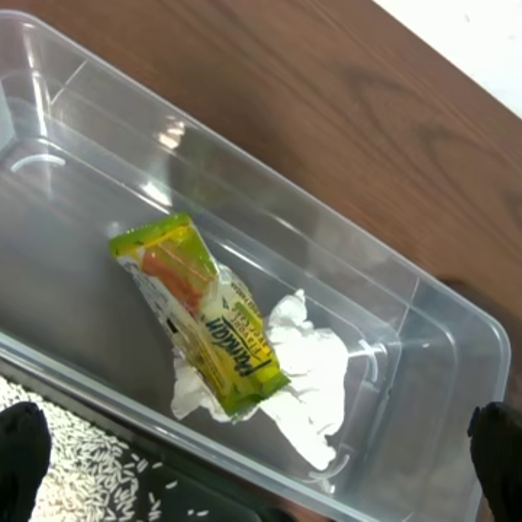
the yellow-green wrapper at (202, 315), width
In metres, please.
0.057
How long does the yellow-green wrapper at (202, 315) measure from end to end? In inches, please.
5.1
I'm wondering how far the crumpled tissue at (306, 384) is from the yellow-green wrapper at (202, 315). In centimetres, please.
7.9
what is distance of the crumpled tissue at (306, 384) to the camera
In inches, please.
11.6
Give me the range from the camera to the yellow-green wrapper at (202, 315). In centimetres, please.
28.4
